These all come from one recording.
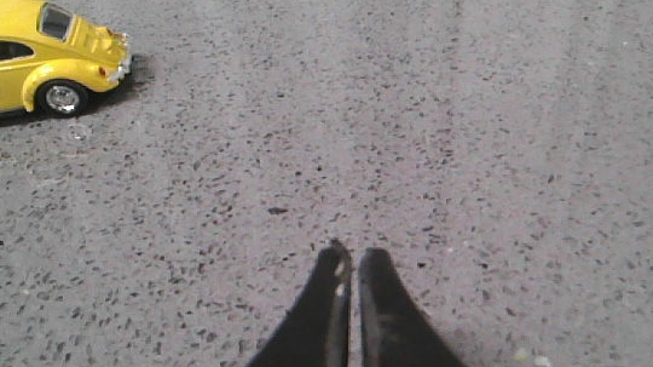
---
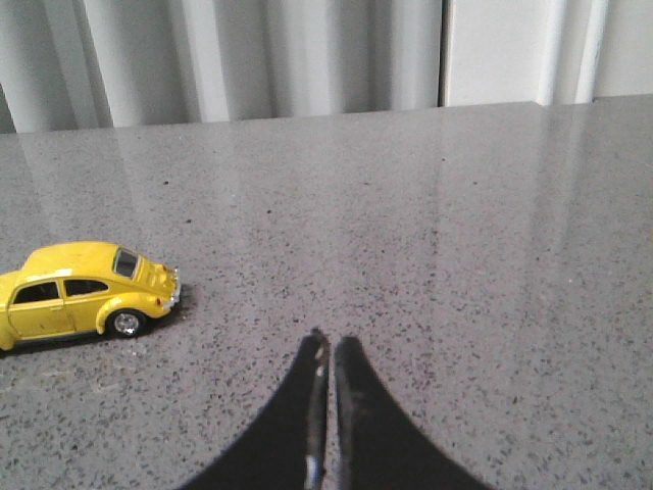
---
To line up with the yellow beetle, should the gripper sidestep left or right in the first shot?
left
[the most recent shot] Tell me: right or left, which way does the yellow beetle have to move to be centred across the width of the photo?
right
